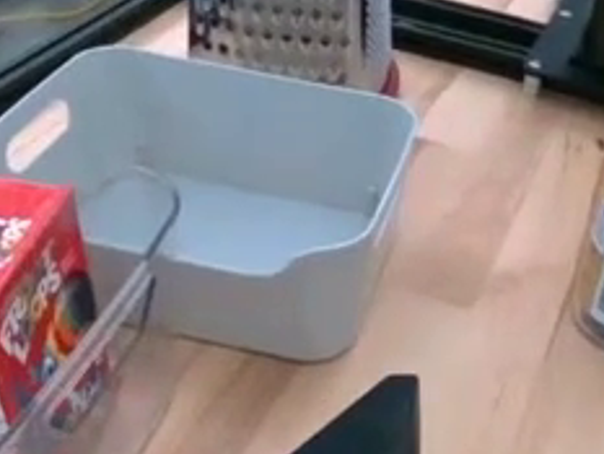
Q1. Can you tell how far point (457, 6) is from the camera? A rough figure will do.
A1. 73 centimeters.

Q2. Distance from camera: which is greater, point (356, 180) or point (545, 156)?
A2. Point (545, 156).

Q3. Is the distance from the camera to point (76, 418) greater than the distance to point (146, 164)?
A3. No.

